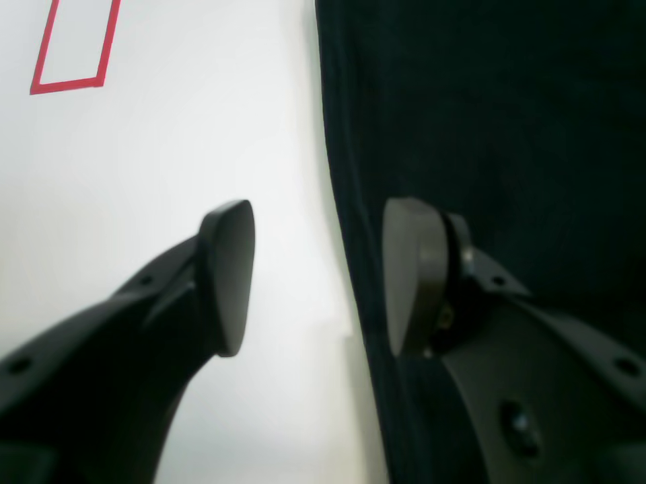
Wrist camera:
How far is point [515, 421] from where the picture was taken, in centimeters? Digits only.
7.0
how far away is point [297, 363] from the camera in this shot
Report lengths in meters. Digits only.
0.212
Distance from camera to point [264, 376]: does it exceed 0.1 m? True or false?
True
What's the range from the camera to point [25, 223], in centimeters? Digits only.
30.2
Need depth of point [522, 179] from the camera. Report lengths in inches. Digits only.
7.7
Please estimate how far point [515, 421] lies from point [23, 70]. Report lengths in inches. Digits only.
18.6
